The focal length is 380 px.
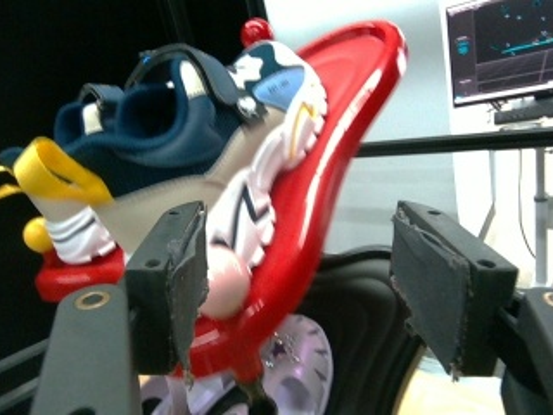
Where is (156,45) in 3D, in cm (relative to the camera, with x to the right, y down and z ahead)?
(-45.5, -61.2, 140.4)

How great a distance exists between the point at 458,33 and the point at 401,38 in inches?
52.29

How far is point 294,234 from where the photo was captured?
0.20 meters

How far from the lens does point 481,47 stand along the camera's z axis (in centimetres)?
135.3

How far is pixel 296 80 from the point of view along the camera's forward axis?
261 mm

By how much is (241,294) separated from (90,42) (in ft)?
4.42

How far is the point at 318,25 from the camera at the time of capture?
1.59m

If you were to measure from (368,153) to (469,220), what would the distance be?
2.931 feet

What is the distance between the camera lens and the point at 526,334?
2.45 inches

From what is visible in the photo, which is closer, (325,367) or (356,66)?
(356,66)

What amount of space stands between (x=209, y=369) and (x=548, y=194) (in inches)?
65.23

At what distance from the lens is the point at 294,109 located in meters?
0.25

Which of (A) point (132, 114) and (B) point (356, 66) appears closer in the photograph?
(A) point (132, 114)

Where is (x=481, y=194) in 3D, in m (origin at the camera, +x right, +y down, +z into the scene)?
(1.061, -0.067, 1.968)

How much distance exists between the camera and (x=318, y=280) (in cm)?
42.3

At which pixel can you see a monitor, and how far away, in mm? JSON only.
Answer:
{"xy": [540, 44], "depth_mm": 1283}

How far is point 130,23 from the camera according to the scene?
132.1 centimetres

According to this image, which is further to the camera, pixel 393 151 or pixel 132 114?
pixel 393 151
